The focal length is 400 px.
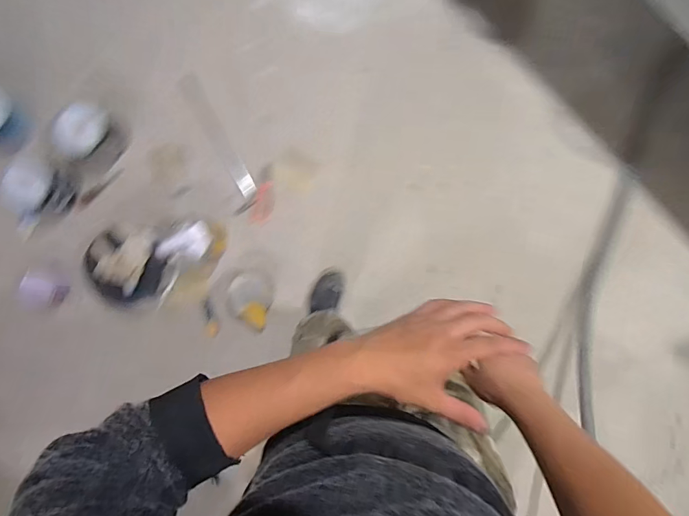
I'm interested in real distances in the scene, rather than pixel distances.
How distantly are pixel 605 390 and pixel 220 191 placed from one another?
4.783ft

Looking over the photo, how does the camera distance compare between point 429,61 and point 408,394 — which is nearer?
point 408,394

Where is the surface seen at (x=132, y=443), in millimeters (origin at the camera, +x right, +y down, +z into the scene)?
(-163, 143, 293)

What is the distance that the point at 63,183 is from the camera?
1.21 metres

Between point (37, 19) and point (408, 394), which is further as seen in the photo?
point (37, 19)

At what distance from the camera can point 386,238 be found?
135.1cm

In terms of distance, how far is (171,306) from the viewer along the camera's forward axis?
1315mm

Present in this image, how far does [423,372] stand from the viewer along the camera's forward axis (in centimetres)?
38.3

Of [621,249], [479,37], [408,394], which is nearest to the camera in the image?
[408,394]

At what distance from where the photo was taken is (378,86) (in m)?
1.25

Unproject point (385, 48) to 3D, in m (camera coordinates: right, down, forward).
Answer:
(0.119, -0.629, 1.210)

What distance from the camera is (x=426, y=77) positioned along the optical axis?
124.3cm

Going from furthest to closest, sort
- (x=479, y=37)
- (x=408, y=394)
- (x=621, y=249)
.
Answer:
(x=621, y=249) > (x=479, y=37) > (x=408, y=394)

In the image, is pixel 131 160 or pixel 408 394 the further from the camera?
pixel 131 160

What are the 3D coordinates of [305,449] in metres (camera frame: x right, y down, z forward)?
(-0.043, 0.207, 0.431)

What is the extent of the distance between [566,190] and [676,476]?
1014mm

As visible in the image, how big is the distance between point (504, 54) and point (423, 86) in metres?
0.25

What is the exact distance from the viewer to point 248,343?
1301 millimetres

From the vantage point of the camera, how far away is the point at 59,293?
1283mm

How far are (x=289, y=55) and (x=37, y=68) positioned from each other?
84.6 cm

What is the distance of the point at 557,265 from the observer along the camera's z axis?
4.400ft

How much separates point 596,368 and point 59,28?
7.073 ft

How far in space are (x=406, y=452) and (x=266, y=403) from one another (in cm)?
14.6
